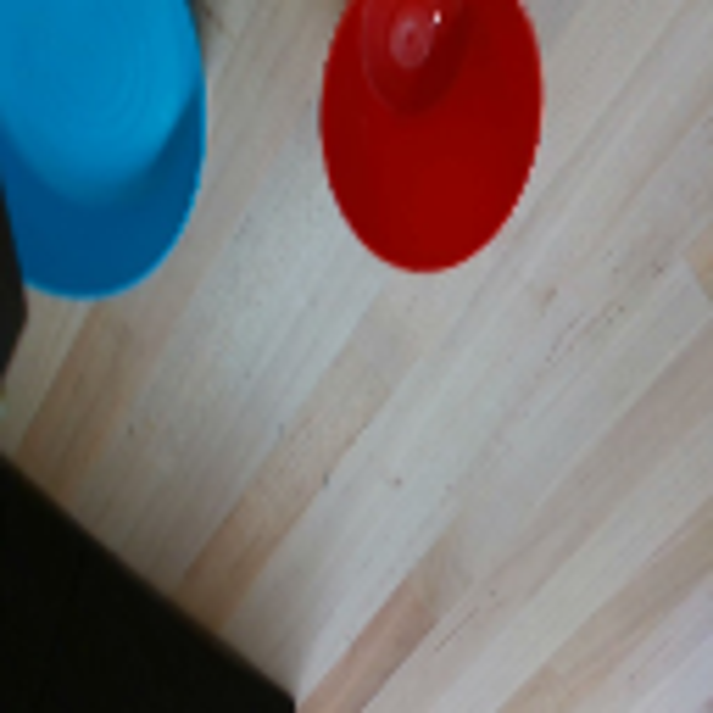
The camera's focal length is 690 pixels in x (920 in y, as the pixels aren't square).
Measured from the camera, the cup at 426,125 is 30 cm away.
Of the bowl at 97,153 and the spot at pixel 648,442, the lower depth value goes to the bowl at 97,153.
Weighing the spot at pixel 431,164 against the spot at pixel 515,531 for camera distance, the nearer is the spot at pixel 431,164.
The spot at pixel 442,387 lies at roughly 37 cm from the camera.
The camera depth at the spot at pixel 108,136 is 33 cm.
